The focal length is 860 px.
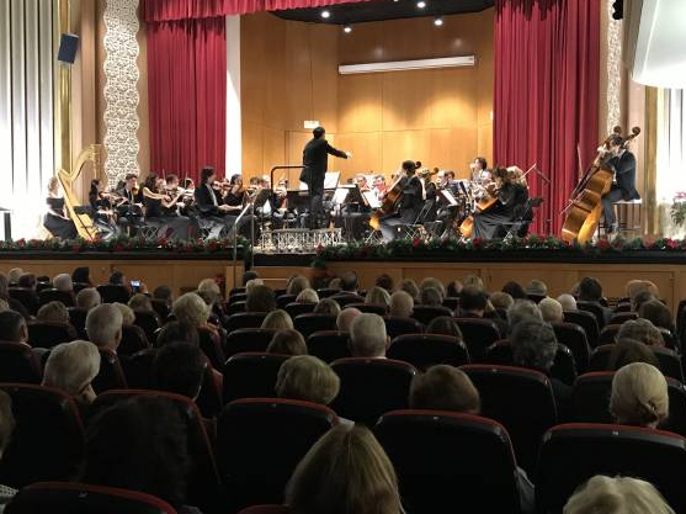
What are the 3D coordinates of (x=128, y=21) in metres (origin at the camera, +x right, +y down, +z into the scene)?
(-4.09, -4.48, 16.44)

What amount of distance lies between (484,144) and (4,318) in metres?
14.8

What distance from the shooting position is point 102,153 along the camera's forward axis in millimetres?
15839

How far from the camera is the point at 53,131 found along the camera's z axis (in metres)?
16.0

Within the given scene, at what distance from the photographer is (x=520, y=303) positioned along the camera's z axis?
15.6ft

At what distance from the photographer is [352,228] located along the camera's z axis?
518 inches

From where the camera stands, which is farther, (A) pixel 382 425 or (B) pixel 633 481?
(A) pixel 382 425

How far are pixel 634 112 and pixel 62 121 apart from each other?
10.00 metres

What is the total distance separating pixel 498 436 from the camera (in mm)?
2317

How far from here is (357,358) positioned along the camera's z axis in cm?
370

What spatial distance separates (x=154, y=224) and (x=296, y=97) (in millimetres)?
6662

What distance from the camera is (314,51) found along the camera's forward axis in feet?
63.4

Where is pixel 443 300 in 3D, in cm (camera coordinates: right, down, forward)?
(80, 34, 686)

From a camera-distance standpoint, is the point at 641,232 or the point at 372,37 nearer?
the point at 641,232

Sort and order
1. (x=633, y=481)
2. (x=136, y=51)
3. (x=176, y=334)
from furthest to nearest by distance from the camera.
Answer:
(x=136, y=51) > (x=176, y=334) > (x=633, y=481)

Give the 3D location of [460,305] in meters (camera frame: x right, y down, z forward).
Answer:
(0.77, 0.32, 5.71)

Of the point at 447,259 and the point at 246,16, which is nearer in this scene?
the point at 447,259

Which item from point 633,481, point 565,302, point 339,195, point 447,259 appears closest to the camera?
point 633,481

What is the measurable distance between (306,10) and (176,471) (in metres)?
17.6

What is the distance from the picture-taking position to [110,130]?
16.1 metres

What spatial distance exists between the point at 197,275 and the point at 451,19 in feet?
33.7

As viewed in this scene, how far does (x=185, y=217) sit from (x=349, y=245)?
3.91 m

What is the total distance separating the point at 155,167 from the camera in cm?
1688
